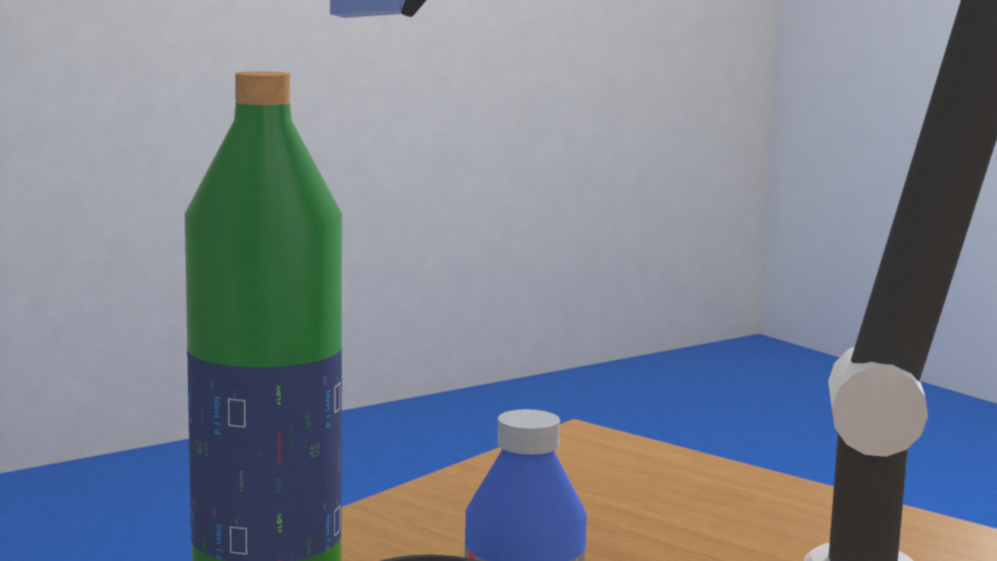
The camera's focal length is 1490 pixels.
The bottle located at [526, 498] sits 71 cm from the camera.
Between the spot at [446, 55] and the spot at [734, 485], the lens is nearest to the spot at [734, 485].
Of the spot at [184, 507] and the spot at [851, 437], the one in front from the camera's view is the spot at [851, 437].
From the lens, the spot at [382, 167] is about 416 cm away.
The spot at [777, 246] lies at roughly 510 cm from the camera.
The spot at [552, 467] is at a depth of 72 cm.
